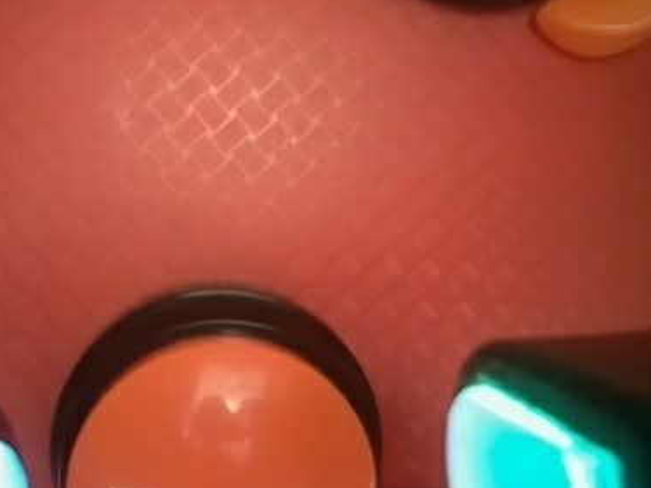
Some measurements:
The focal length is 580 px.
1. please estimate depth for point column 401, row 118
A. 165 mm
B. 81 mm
A
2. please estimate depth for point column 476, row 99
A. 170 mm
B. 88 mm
A
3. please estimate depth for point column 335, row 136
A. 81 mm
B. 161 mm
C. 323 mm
B
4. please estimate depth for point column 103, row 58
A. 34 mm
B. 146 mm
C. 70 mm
B
